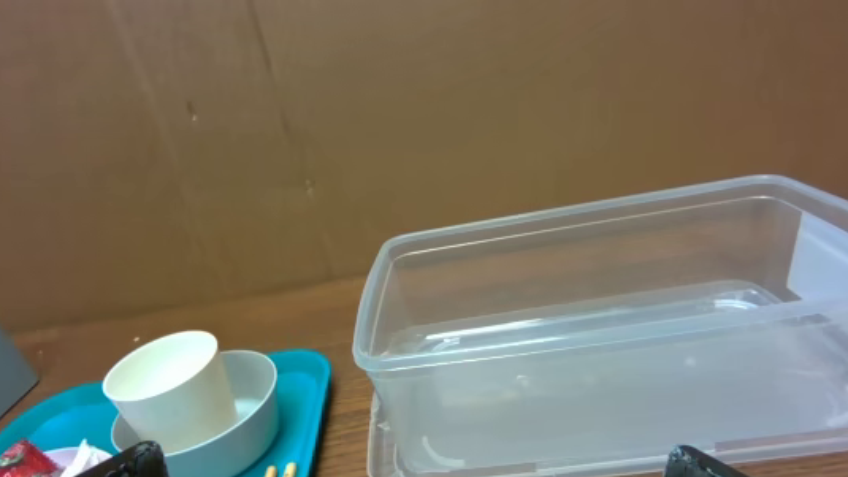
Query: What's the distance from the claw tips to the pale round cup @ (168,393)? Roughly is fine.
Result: 11 in
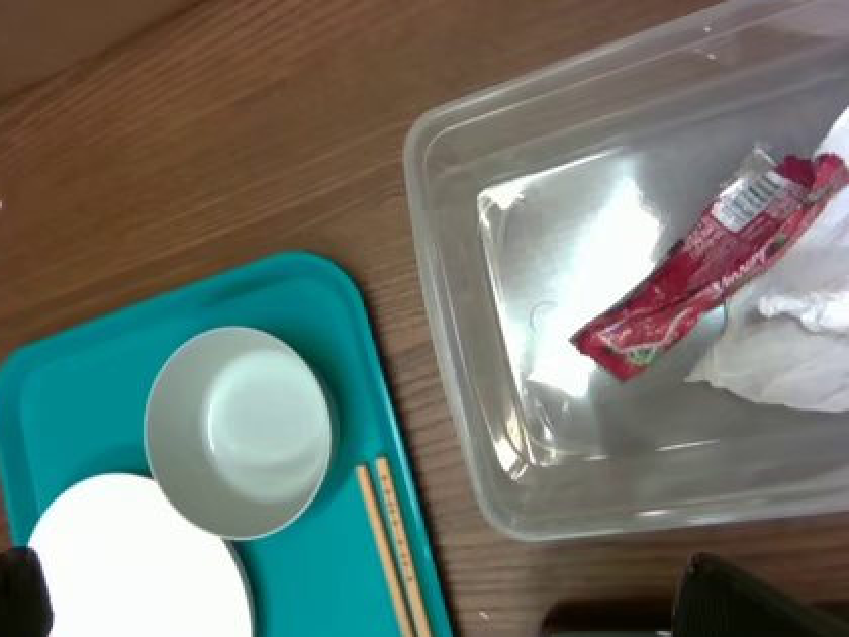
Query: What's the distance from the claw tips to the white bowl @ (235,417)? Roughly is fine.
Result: 13 in
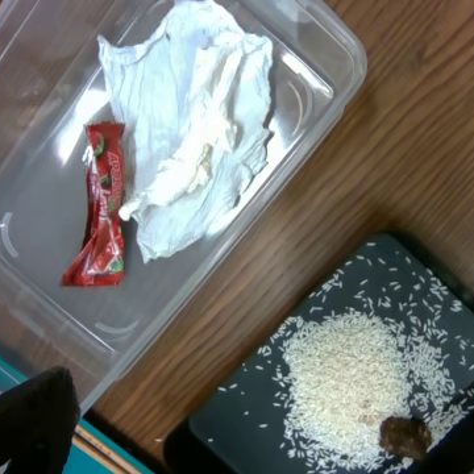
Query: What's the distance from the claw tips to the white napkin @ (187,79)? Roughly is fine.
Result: 11 in
